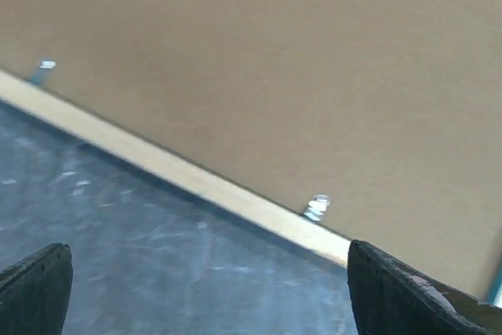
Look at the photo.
Distance from the claw tips to the small metal fastener at (315, 210) is estimated at 144 millimetres.
